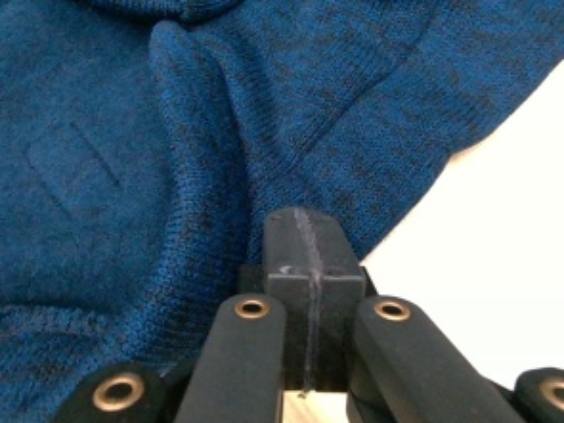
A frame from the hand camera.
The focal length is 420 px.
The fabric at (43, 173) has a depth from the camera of 11.2cm.
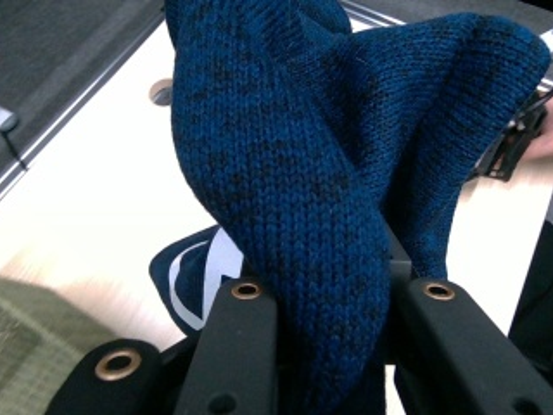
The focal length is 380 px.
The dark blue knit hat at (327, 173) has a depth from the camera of 7.5cm.
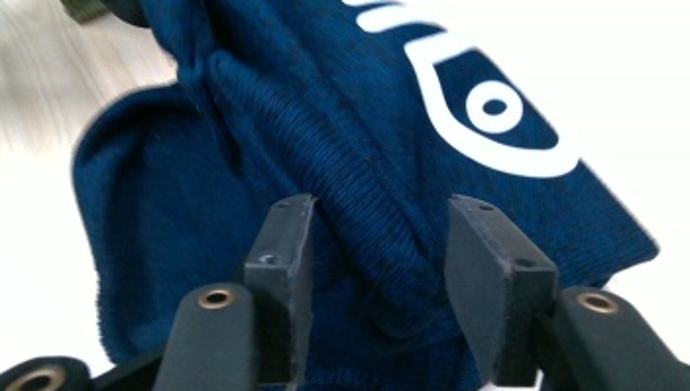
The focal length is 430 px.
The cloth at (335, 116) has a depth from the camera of 13.0cm.
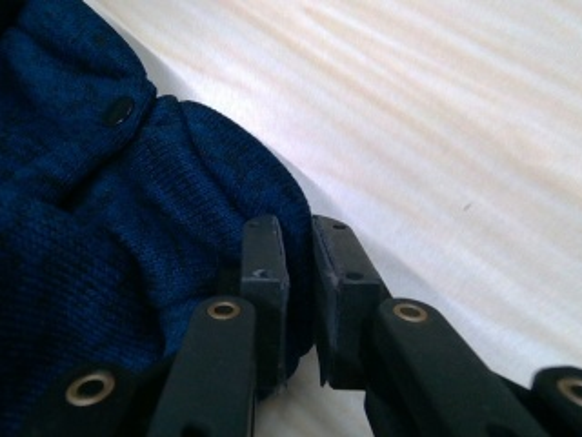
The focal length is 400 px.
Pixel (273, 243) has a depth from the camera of 8.3cm.
